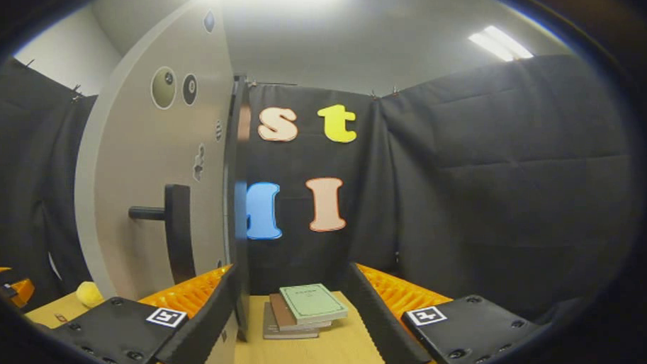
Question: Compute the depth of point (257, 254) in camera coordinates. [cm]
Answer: Around 89.0 centimeters

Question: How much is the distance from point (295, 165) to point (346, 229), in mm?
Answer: Around 380 millimeters

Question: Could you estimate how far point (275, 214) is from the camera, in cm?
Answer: Around 92.3 centimeters

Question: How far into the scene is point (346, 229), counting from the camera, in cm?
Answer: Around 98.5 centimeters

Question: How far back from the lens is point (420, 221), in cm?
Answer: Around 85.1 centimeters

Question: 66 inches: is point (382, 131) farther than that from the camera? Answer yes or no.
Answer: No

